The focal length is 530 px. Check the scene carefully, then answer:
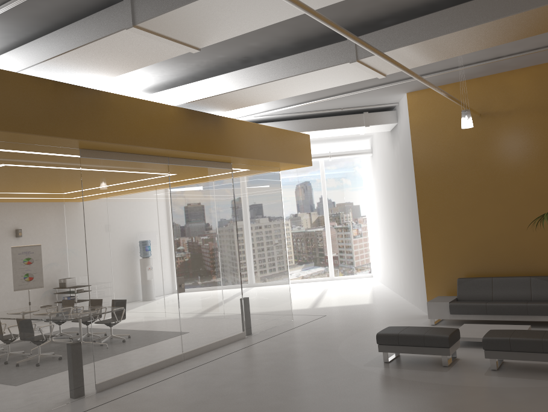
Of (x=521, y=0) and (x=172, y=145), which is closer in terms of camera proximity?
(x=521, y=0)

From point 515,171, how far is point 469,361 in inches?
167

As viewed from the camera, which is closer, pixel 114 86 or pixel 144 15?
pixel 144 15

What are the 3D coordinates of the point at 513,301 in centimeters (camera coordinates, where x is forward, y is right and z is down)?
(940, 420, 166)

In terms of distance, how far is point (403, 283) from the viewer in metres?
13.1

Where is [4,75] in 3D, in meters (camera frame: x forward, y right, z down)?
(5.91, -3.00, -1.45)

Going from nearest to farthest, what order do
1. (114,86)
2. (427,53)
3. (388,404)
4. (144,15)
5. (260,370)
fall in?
(144,15)
(388,404)
(427,53)
(260,370)
(114,86)

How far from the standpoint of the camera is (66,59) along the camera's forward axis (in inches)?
241

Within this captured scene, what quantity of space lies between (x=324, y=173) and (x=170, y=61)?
38.6ft

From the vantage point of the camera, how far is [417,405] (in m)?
5.66

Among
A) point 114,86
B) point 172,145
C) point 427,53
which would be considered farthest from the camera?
point 114,86

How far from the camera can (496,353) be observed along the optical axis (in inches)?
260

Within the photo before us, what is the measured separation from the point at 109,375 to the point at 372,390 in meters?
3.58

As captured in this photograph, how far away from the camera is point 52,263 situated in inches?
265

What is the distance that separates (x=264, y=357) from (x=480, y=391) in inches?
135

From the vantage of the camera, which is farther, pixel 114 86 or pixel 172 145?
pixel 114 86

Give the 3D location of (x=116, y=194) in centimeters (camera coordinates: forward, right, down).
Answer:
(773, -229, -16)

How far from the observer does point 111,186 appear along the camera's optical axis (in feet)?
25.2

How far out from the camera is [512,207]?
9891mm

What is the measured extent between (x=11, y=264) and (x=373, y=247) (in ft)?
43.7

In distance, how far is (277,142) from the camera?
420 inches

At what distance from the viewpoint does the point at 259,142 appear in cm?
1012

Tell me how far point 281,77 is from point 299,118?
519 cm
